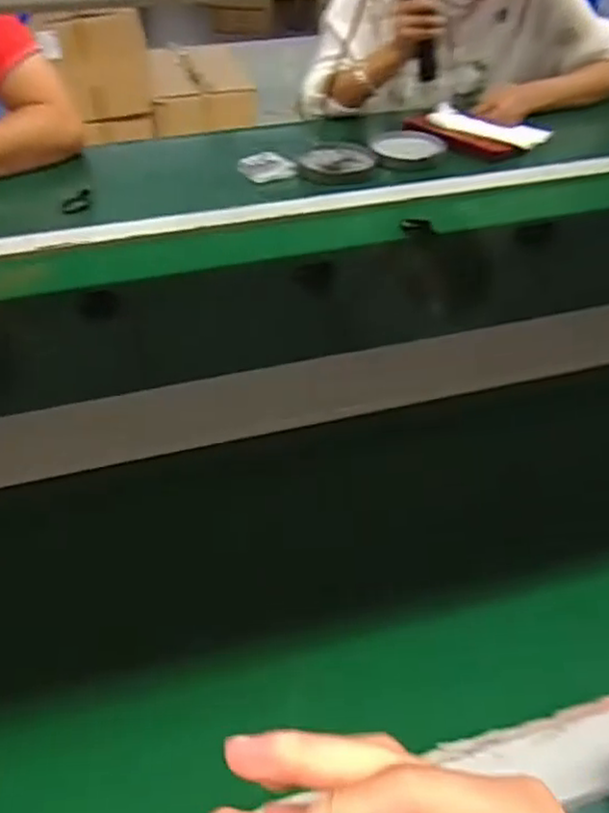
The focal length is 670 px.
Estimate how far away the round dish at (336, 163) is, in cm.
104.8
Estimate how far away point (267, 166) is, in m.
1.024
